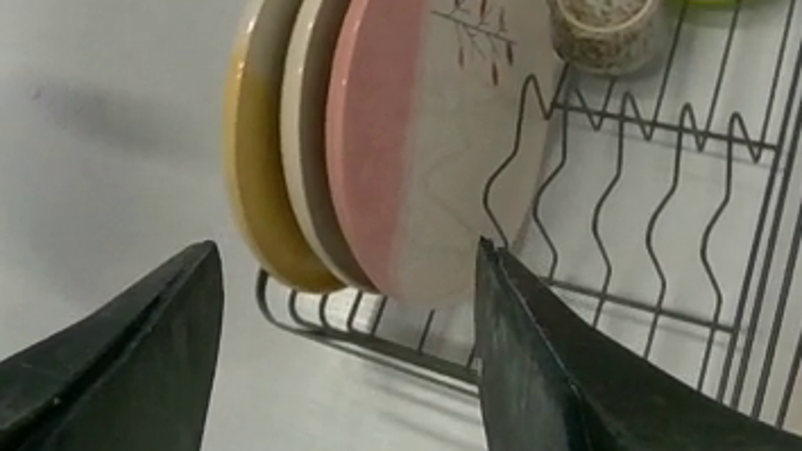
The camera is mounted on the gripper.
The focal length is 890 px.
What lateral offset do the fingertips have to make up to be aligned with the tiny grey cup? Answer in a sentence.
Laterally, the tiny grey cup lies away from the gripper tips by 0.140 metres to the right.
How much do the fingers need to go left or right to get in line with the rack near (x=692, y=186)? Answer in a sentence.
The lateral move that lines the hand up with the rack is 0.189 metres to the right.
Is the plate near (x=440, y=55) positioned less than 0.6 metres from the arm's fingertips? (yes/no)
Yes.
